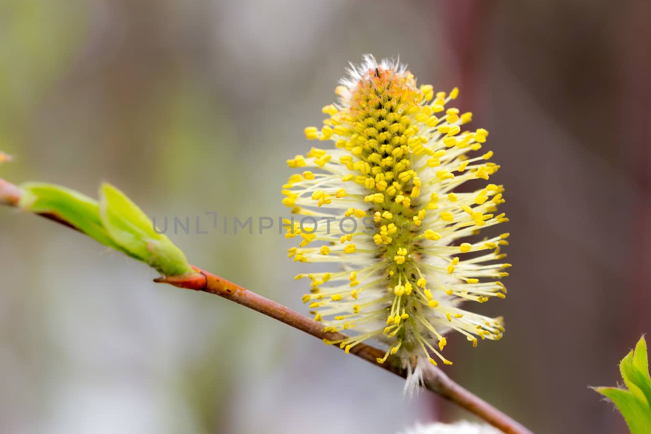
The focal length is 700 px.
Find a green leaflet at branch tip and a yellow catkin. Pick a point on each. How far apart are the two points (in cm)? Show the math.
Green leaflet at branch tip: at (66, 208), depth ≈ 5.5 cm
Yellow catkin: at (400, 214), depth ≈ 6.9 cm
Offset across the image ≈ 2.9 cm
Depth offset = 6.9 - 5.5 = 1.4 cm
Distance = √(offset across the image² + depth offset²) = √(2.9² + 1.4²) = 3.2 cm
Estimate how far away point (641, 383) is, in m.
0.059
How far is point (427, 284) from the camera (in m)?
0.070
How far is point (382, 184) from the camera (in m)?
0.066
